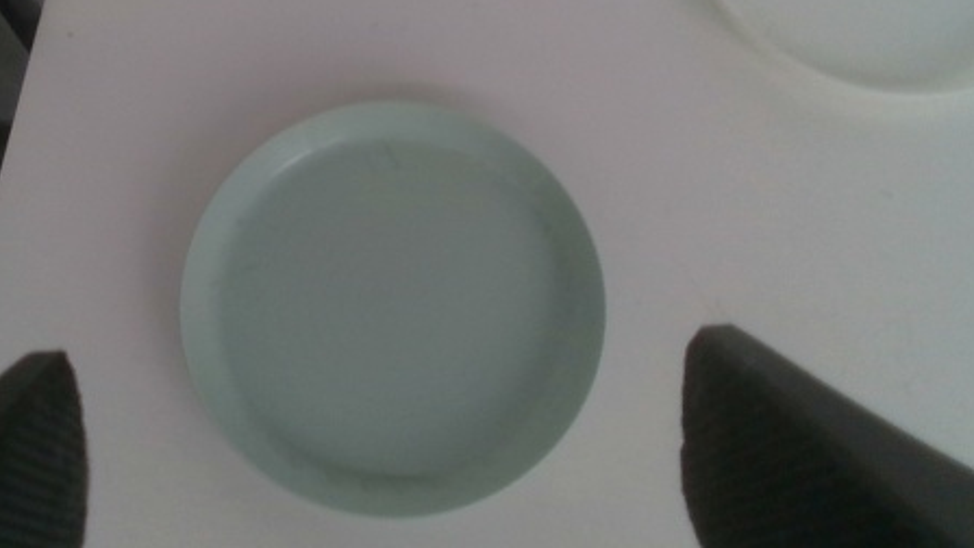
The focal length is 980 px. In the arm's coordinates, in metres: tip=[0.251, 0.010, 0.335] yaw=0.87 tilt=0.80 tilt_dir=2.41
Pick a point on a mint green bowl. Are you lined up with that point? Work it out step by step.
Mint green bowl: pixel (396, 301)
Going straight down, the gripper lands: below the picture
Offset right in the picture ≈ 0.020 m
Offset up in the picture ≈ 0.105 m
Picture right, in the arm's axes = (cos(yaw), sin(yaw)) = (cos(0.87), sin(0.87)) = (0.645, 0.764)
Picture up, in the arm's axes = (-sin(yaw), cos(yaw)) = (-0.764, 0.645)
Move = offset right × picture right + offset up × picture up = 0.020 × (0.645, 0.764) + 0.105 × (-0.764, 0.645) = (-0.067, 0.083) m
Goal = tip + move = (0.251, 0.010) + (-0.067, 0.083) = (0.184, 0.093) m
Length of the move = √((-0.067)² + 0.083²) = 0.107 m
Lined up (within 0.02 m)? 0.107 ≥ 0.02, so no
